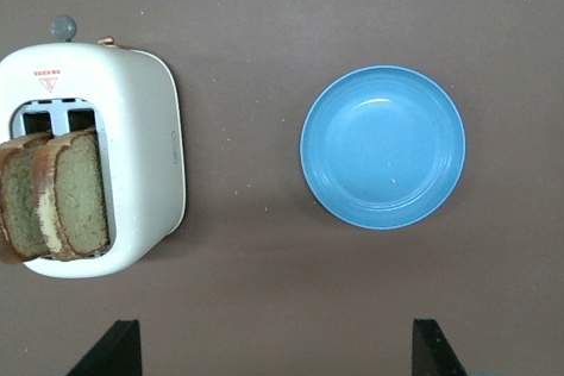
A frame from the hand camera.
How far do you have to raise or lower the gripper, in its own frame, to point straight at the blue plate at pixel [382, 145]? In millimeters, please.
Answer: 39 up
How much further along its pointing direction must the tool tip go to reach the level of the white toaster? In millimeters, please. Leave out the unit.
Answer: 280
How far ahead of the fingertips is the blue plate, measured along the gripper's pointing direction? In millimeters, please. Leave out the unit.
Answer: 412
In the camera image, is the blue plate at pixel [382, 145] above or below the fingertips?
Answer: above
